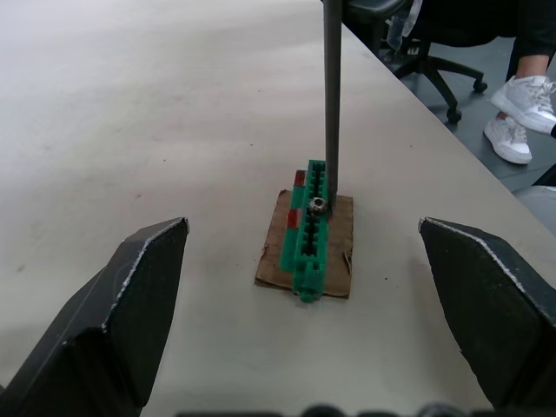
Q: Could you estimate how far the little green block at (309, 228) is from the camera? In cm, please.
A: 10.2 centimetres
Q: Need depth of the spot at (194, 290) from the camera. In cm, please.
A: 10.4 centimetres
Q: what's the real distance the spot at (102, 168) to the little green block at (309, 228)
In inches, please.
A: 4.0 inches
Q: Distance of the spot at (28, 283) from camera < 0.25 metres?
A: yep
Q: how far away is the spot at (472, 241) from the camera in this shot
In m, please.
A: 0.074 metres
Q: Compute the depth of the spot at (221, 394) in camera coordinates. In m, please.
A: 0.083 metres
